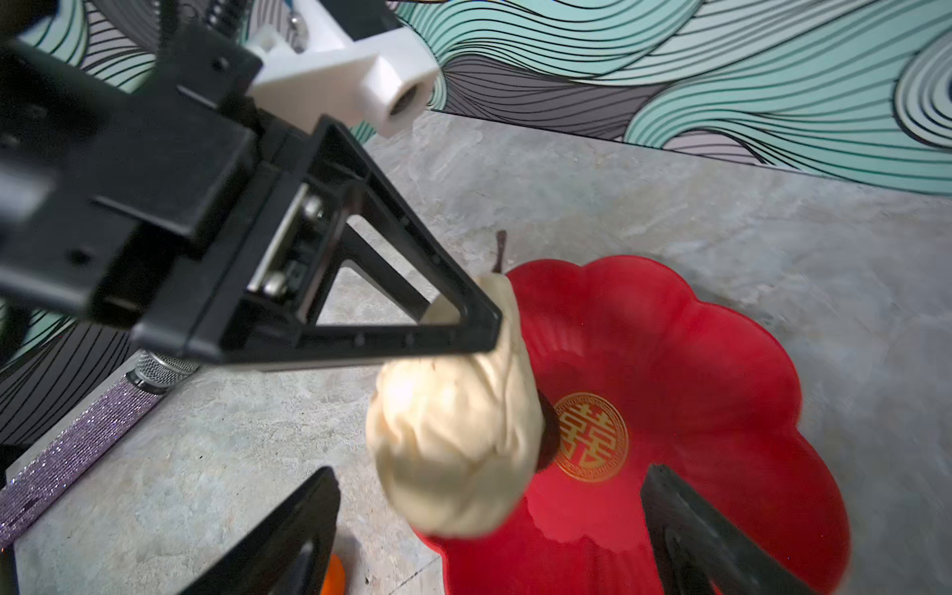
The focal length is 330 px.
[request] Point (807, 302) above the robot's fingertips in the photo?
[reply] yes
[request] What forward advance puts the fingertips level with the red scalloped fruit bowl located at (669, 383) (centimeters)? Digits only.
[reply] 13.4
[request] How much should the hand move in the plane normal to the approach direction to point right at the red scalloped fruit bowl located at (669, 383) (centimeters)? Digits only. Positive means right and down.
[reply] (+13.8, +8.3)
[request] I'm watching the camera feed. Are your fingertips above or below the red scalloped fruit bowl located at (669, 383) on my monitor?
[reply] below
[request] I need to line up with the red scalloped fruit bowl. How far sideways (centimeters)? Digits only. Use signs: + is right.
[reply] +13.8
